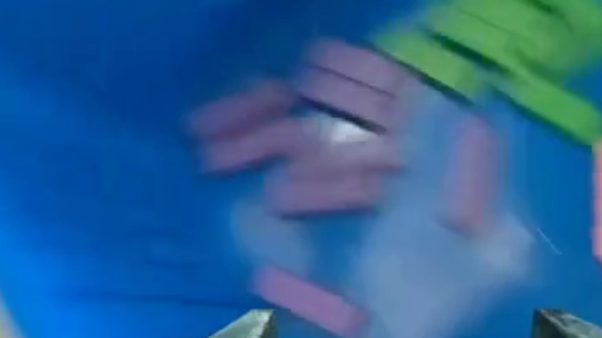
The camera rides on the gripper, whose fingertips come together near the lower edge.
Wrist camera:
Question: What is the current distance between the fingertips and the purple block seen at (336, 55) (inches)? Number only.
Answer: 13.8

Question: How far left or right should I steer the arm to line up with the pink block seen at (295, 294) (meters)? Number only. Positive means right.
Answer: -0.053

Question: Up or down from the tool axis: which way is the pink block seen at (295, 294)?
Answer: down

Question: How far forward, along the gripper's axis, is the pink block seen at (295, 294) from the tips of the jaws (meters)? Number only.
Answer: 0.257

